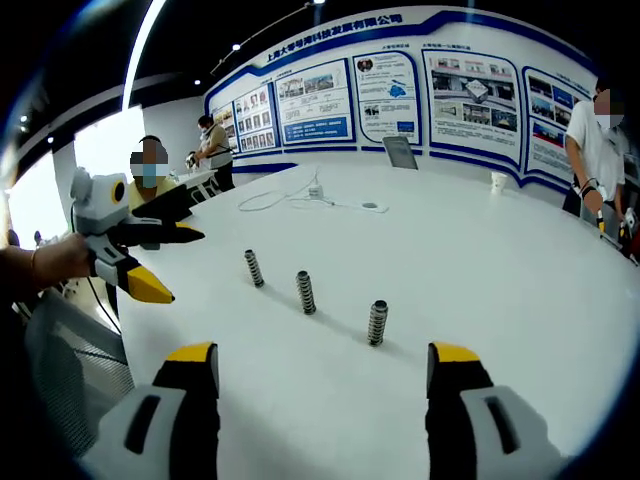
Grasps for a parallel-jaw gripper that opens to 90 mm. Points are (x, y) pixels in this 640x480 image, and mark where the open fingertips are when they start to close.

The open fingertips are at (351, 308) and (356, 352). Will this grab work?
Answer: No

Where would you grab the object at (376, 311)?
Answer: [[358, 323], [396, 327]]

